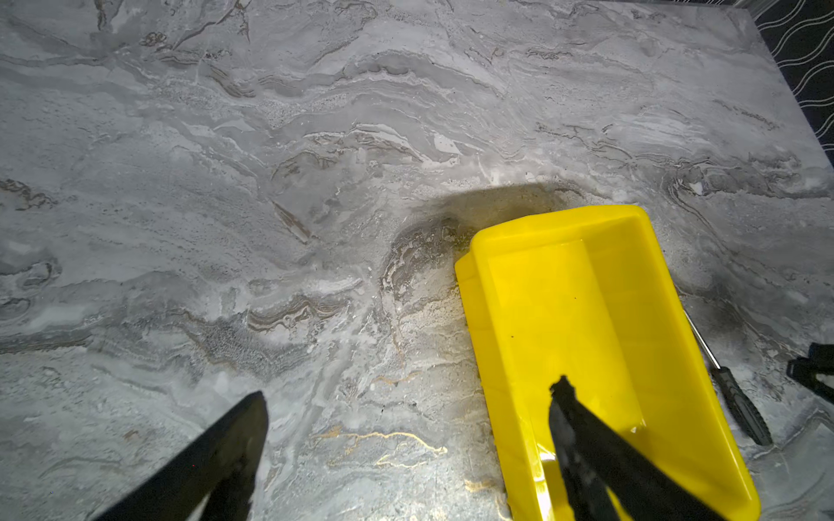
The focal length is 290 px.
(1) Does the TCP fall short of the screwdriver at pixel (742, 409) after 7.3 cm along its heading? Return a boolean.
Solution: True
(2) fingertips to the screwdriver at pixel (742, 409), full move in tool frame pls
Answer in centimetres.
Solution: Right: 34.7 cm / down: 19.0 cm / forward: 14.0 cm.
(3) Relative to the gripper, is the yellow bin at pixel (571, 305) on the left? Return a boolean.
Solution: False
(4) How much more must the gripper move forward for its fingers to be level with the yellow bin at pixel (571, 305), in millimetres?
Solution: ~191 mm.
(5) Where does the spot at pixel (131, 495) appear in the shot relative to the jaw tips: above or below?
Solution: Below.
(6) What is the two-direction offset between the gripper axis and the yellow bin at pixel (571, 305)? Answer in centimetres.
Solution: Right: 17.0 cm / down: 10.2 cm.
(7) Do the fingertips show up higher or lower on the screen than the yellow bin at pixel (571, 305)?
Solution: Lower.
